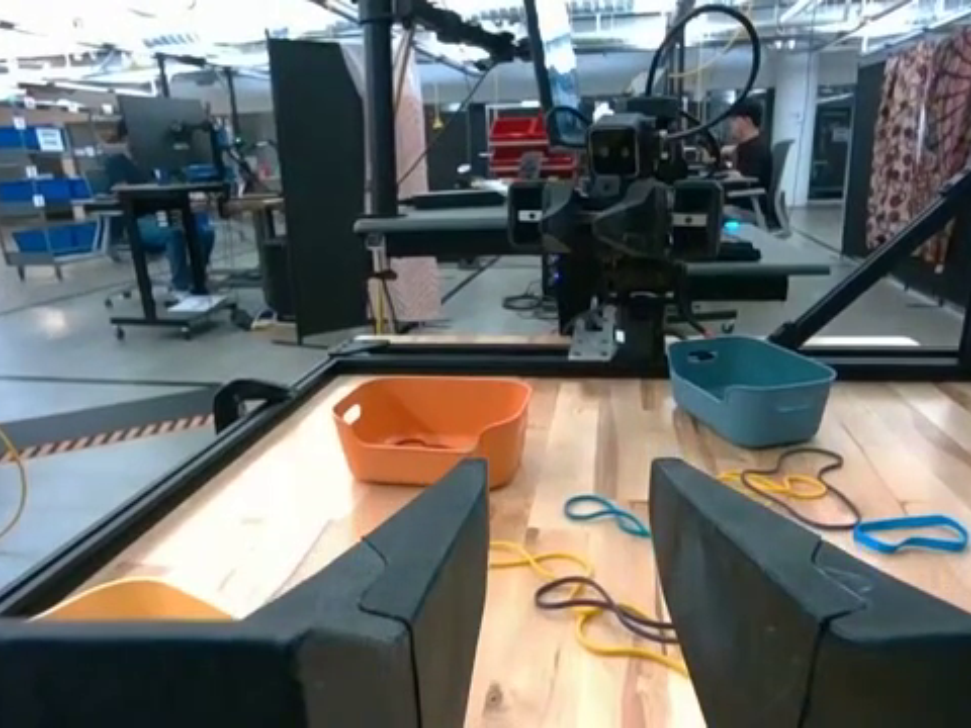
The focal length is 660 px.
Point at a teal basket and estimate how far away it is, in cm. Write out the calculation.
Location: (723, 362)
Opposite edges: (669, 366), (821, 416)
Span in pixels = sqrt((821 - 669)**2 + (416 - 366)**2) = 160 px
True span ~ 15.6 cm
Depth = focal length * true span / span in pixels = 660 * 15.6 / 160 = 64.3 cm
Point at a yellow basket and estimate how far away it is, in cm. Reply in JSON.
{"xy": [130, 599], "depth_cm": 30.9}
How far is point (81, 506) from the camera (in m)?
2.272
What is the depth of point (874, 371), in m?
0.711
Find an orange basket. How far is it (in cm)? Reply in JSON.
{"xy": [417, 423], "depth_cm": 59.9}
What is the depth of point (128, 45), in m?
5.115
